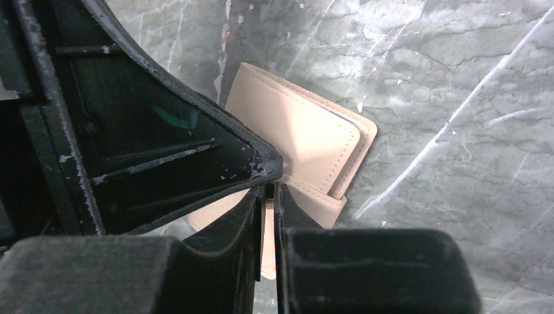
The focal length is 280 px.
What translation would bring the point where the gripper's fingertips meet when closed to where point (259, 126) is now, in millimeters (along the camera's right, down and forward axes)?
(-7, -34, 3)

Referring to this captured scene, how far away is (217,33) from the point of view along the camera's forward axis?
0.164 m

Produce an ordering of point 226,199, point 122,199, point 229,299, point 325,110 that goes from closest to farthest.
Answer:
point 229,299 < point 122,199 < point 325,110 < point 226,199

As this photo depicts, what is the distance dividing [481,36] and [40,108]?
0.156 metres

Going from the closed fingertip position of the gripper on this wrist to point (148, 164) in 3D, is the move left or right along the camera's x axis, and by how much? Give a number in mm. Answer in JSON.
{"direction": "left", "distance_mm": 41}

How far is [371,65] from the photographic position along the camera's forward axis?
13.4cm

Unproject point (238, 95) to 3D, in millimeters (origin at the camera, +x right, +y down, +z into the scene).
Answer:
(-24, -32, 154)

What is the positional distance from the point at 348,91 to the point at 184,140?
0.082 m

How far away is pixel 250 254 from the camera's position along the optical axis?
0.097 meters

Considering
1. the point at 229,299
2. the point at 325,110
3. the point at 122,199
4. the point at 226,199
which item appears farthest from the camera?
the point at 226,199

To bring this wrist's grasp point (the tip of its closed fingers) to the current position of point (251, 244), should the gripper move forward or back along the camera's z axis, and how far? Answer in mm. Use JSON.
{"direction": "back", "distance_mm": 46}

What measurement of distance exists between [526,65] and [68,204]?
0.171 metres

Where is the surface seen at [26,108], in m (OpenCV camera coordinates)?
(-0.066, -0.012, 0.073)

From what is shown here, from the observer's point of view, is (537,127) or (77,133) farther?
(537,127)

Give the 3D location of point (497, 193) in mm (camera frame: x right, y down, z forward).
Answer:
(96, 17, 125)

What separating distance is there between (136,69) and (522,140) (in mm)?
152

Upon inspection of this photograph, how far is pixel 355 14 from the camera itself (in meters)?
0.132

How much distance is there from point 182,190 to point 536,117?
0.146 m

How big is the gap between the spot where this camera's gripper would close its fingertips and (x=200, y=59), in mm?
91

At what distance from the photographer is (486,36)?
11.4 centimetres

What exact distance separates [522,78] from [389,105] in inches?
2.01

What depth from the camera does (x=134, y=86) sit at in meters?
0.093

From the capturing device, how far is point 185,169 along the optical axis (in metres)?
0.112

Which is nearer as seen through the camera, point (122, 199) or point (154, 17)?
point (122, 199)

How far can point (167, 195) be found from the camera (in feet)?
0.364

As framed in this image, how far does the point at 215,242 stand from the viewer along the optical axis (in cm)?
7.3

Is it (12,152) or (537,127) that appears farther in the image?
(537,127)
